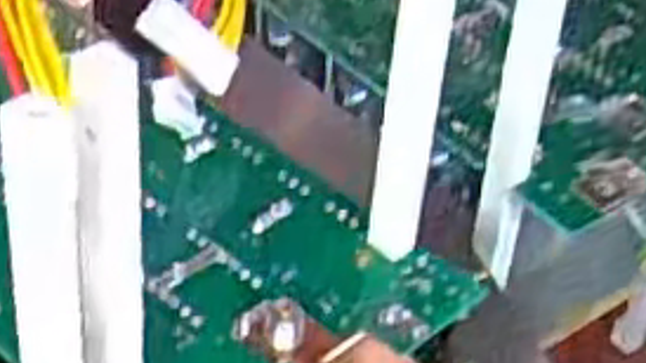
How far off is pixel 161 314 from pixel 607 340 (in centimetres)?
31.4

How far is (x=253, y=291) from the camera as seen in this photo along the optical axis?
451 millimetres

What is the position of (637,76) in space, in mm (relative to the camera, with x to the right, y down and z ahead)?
(123, -41, 556)

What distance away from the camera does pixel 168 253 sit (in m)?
0.459

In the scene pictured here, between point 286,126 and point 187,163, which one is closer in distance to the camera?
point 187,163

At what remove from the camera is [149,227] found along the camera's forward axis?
0.464m

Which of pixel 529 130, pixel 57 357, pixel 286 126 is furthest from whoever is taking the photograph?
pixel 286 126

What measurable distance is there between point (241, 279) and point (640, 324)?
0.283m

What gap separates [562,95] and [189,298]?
178mm

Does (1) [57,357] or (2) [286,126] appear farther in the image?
(2) [286,126]

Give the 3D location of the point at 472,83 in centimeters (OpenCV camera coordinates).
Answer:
(5.3, -3.5, 50.5)

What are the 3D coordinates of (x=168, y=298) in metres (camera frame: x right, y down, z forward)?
(-0.048, 0.036, 0.442)

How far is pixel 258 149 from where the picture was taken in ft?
1.656

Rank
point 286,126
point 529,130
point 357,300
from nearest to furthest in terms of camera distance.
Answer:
1. point 357,300
2. point 529,130
3. point 286,126

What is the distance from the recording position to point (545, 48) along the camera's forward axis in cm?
47.5

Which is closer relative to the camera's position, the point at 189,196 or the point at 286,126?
the point at 189,196

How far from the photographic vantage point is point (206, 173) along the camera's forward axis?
490mm

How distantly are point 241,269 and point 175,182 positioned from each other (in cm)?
4.6

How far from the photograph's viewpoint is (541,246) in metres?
0.585

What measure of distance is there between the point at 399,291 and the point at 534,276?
14.9 cm

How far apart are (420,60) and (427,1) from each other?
0.020 m

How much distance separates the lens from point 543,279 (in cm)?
59.0

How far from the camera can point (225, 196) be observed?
48.2cm
